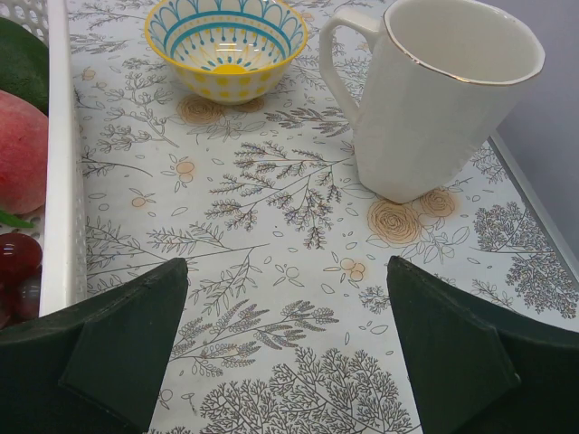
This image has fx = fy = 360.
To bring the tool in line with the green fruit near [23, 51], nudge it left.
The forward distance from the fingertips along the approach axis to the green fruit near [23, 51] is 6.0 inches.
